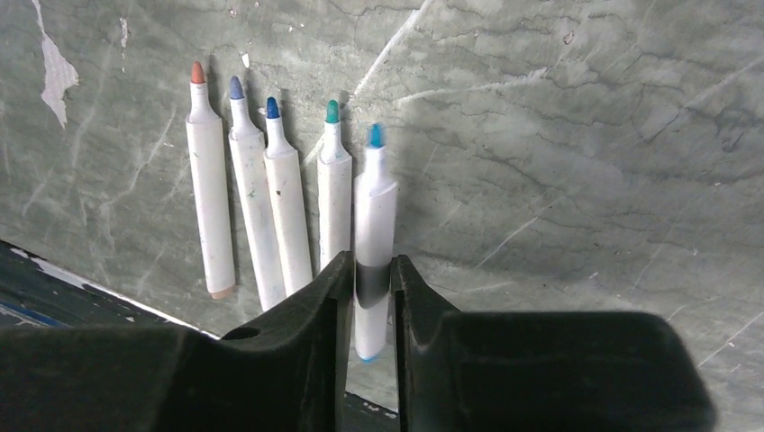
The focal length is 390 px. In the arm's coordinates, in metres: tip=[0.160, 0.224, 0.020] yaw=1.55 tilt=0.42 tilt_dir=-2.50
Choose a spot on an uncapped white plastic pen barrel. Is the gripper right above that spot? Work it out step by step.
Uncapped white plastic pen barrel: at (374, 216)
Spot straight below the gripper: (373, 263)
Gap right in the image ≈ 0.002 m
Gap up in the image ≈ 0.025 m
Image right, in the arm's axes = (cos(yaw), sin(yaw)) = (cos(1.55), sin(1.55)) = (0.021, 1.000)
Image up, in the arm's axes = (-sin(yaw), cos(yaw)) = (-1.000, 0.021)
Move = gap right × image right + gap up × image up = 0.002 × (0.021, 1.000) + 0.025 × (-1.000, 0.021) = (-0.025, 0.003) m
Target = tip + move = (0.160, 0.224) + (-0.025, 0.003) = (0.135, 0.227) m
Length of the move = √((-0.025)² + 0.003²) = 0.025 m
Lined up (within 0.02 m)? 0.025 ≥ 0.02, so no
